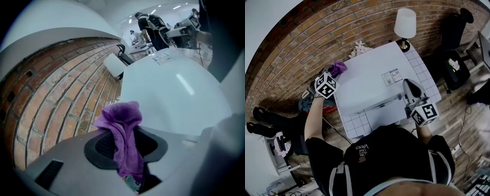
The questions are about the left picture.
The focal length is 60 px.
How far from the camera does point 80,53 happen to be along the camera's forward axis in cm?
30.9

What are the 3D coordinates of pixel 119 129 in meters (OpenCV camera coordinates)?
(-0.006, 0.046, 0.078)

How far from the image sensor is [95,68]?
41.4cm

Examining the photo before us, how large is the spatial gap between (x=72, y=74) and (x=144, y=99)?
0.37 metres

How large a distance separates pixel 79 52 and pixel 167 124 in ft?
1.99

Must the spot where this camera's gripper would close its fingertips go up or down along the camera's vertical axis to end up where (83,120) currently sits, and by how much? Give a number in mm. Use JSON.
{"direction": "down", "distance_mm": 59}

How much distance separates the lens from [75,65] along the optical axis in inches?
10.56

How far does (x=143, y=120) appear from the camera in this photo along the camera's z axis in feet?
0.41

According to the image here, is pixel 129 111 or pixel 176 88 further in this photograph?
pixel 176 88

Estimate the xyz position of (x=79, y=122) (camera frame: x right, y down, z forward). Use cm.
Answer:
(-20.2, 11.6, 21.6)

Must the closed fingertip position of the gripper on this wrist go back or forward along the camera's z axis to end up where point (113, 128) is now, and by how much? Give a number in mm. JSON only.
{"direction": "back", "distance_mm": 34}

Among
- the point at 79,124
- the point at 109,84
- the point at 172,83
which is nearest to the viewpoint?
the point at 172,83

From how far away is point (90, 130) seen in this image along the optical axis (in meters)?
0.24

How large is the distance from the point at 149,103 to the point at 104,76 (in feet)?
1.49

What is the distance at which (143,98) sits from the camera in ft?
0.52

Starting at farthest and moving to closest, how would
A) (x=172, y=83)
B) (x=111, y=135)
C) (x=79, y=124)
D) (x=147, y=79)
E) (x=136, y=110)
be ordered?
(x=79, y=124) > (x=147, y=79) > (x=172, y=83) > (x=136, y=110) > (x=111, y=135)

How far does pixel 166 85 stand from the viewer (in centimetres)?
13.2

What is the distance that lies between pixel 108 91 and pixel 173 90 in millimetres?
417

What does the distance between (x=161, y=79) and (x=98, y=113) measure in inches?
13.66

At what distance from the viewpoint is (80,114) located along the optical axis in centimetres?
23.6

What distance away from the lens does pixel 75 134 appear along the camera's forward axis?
7.06 inches

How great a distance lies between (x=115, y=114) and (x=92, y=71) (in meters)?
0.42

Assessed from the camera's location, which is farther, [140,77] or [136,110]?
[140,77]

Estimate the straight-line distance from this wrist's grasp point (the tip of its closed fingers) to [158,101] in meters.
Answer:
0.09

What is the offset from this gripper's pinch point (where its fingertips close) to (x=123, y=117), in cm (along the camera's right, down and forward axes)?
(-0.7, -2.1, -2.1)

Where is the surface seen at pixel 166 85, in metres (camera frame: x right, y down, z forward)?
(0.115, -0.033, 0.133)

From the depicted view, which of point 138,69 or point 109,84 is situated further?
point 109,84
